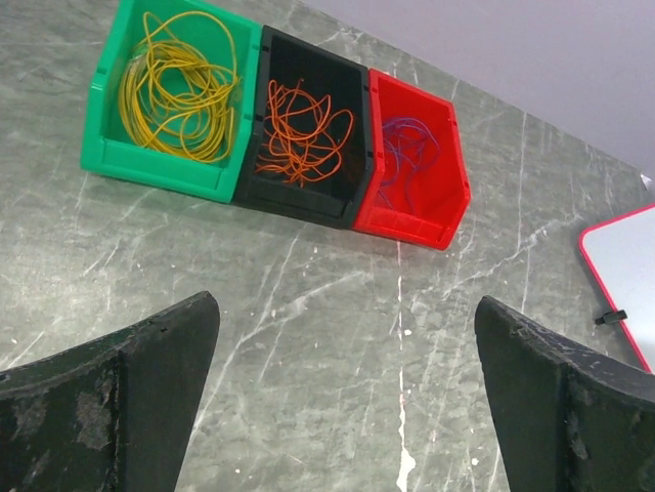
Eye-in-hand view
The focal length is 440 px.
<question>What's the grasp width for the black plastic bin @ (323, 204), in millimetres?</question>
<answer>Close to 118 millimetres.</answer>
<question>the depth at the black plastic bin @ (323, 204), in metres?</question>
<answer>Close to 0.432 metres.</answer>
